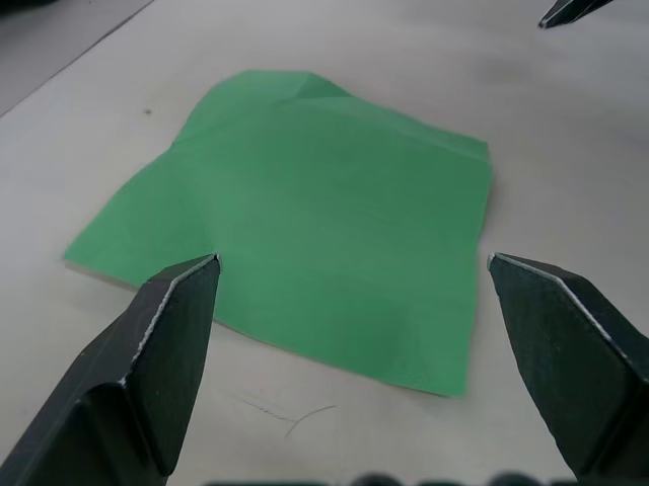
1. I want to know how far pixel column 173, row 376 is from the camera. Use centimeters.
The depth is 7.0 centimeters.
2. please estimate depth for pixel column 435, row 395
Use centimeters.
About 14.1 centimeters.
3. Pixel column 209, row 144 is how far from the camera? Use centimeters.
19.1 centimeters or so.
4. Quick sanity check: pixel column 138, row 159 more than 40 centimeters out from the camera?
No.
